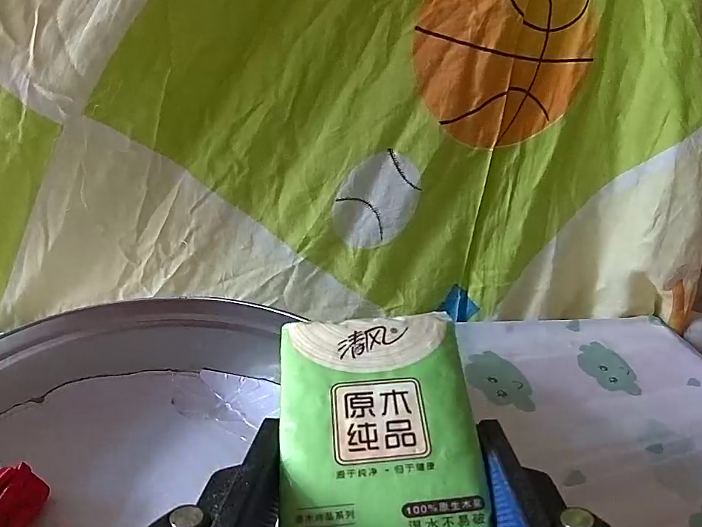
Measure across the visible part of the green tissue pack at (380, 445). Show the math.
True size: about 4.6 cm
Edges: (280, 453), (477, 439)
Size in the image = sqrt((477 - 280)^2 + (453 - 439)^2) = 197 px
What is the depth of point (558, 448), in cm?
23.6
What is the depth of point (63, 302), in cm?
31.1
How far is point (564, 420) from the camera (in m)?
0.257
